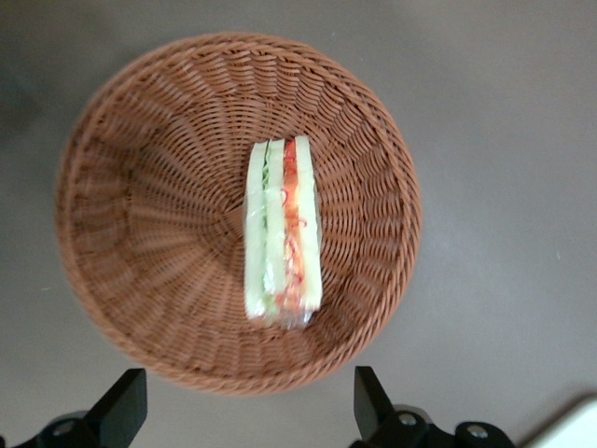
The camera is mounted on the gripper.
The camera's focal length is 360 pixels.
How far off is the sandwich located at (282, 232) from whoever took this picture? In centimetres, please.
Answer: Depth: 26.7 centimetres.
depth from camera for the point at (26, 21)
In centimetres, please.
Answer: Looks like 31.0 centimetres.
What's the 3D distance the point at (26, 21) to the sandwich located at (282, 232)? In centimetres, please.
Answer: It's about 28.8 centimetres.
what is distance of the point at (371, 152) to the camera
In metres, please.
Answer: Roughly 0.300 metres from the viewpoint.
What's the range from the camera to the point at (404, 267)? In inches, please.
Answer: The point at (404, 267) sits about 11.7 inches away.
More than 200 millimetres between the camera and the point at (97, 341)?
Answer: yes
